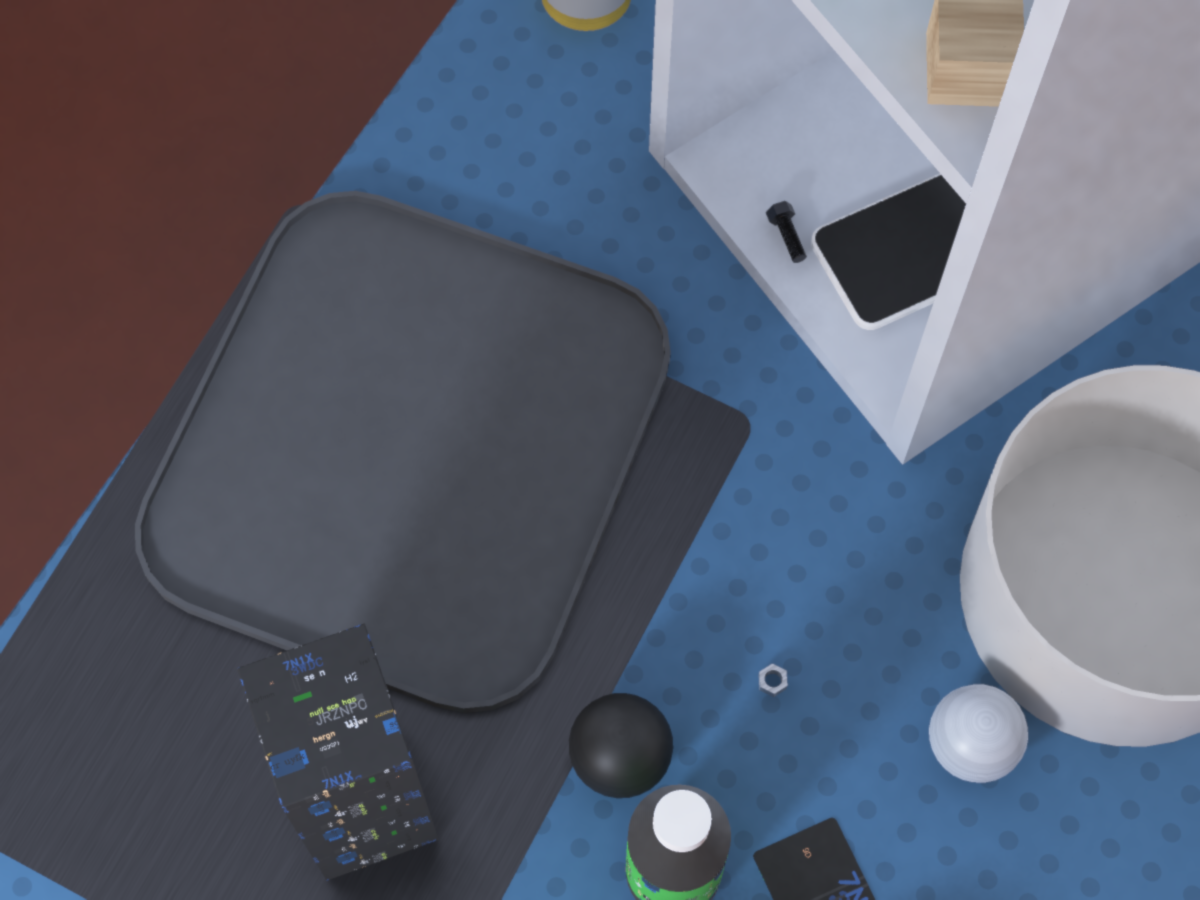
Distance from camera to the ball located at (978, 733): does it exceed 60 centimeters? Yes or no? yes
Let me know the depth of the bolt located at (787, 229). (in centimeters) Just the number. 141
Measure the straight-line distance from the ball located at (978, 733) to the box located at (338, 752). (in centimeters) Just the number. 38
What's the z-distance of the nut located at (776, 671) from the camera in centimeters? Just the number. 132
How far is the bolt located at (787, 229) located from the nut located at (776, 671) in centimeters? Just the number. 29
what is the distance from camera to the spot at pixel (818, 657) minus the distance to the box located at (338, 752)
(in centimeters) Just the number. 22
